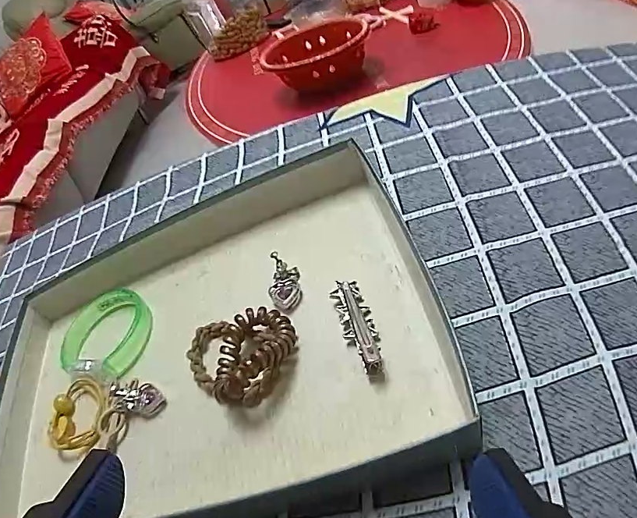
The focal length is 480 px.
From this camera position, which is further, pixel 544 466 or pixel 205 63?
pixel 205 63

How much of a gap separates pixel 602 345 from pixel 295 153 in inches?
11.07

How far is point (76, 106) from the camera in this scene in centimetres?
148.3

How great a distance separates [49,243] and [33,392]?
0.22m

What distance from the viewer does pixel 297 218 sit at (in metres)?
0.32

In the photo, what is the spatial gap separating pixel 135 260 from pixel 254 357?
0.15 meters

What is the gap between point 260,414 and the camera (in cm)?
22.7

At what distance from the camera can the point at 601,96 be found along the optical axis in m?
0.31

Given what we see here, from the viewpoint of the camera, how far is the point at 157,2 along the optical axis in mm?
2048

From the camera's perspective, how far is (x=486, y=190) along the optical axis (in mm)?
285

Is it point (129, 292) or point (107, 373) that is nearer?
point (107, 373)

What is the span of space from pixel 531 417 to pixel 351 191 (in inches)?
7.59

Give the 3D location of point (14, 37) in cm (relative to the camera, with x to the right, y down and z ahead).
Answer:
(-159.4, -126.8, 201.8)

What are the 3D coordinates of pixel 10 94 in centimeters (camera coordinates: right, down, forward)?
(-137.1, -80.7, 177.2)

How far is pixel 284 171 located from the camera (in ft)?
1.04

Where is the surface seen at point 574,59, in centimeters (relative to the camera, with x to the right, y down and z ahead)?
(22.4, -18.3, 35.5)

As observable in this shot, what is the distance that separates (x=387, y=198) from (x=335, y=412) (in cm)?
11.8

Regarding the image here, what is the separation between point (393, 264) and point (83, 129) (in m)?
1.54

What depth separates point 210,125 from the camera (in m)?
0.80

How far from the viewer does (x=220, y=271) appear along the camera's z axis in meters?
0.31

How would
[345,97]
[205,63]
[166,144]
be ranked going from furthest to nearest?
1. [166,144]
2. [205,63]
3. [345,97]

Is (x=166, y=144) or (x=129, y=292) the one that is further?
(x=166, y=144)

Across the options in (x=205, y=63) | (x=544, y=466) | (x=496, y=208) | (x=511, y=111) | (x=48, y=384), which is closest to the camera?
(x=544, y=466)
